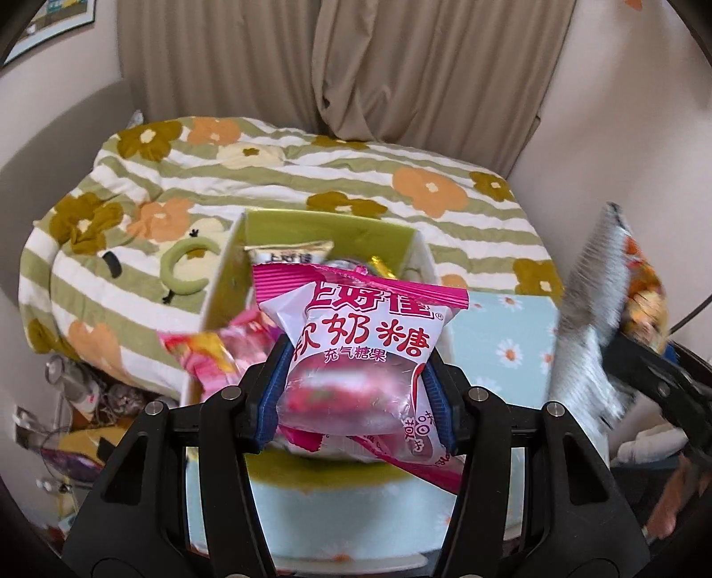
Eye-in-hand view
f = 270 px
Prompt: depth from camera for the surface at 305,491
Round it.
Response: Approx. 10 in.

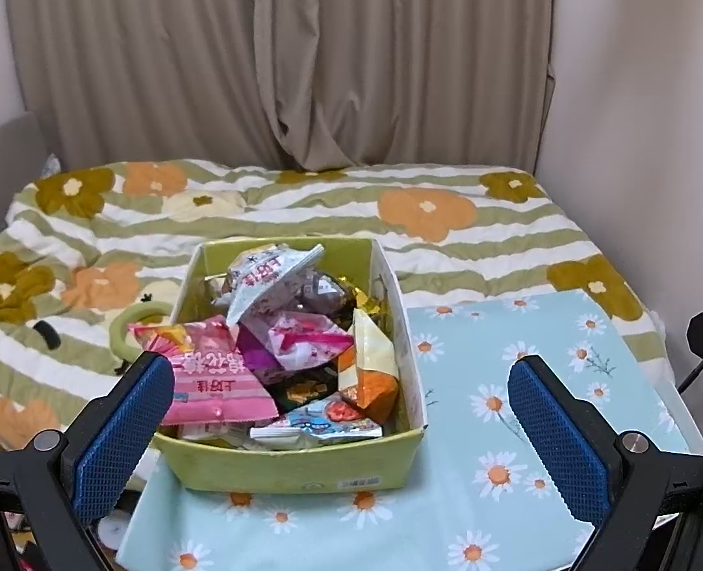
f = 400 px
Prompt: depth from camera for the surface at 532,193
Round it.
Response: Approx. 49 in.

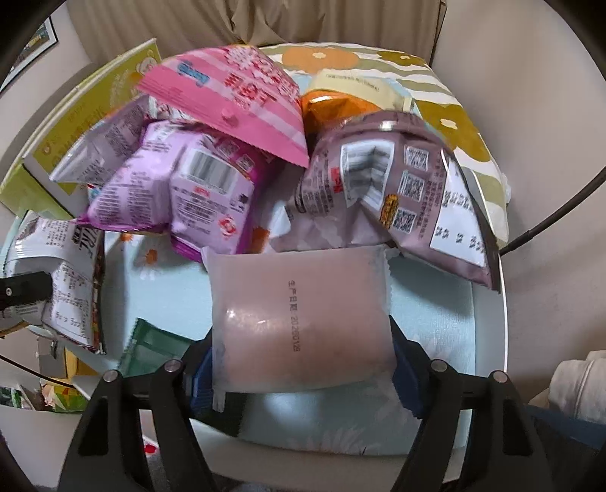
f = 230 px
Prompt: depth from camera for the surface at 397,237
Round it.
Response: Approx. 4 in.

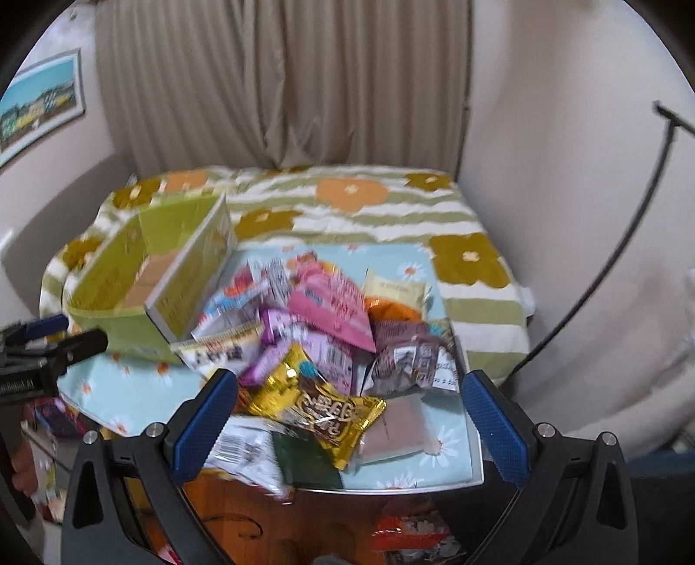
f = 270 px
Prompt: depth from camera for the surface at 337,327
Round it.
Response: Approx. 12 in.

